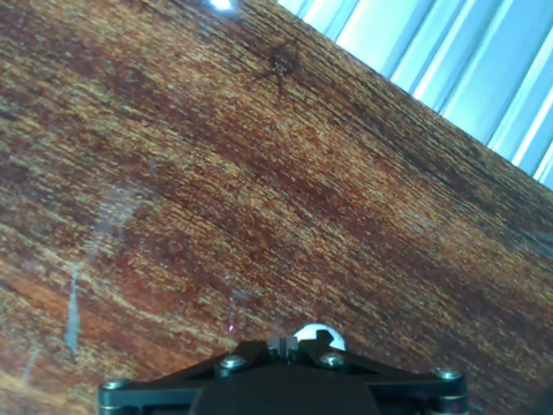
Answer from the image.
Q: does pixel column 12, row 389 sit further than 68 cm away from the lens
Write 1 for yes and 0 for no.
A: 0
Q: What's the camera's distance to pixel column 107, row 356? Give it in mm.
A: 282 mm
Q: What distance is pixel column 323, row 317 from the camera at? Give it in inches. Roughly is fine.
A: 12 in
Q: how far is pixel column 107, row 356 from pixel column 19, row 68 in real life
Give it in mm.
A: 155 mm
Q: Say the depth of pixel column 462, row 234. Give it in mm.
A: 321 mm
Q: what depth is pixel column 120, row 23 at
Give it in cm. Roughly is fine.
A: 27 cm
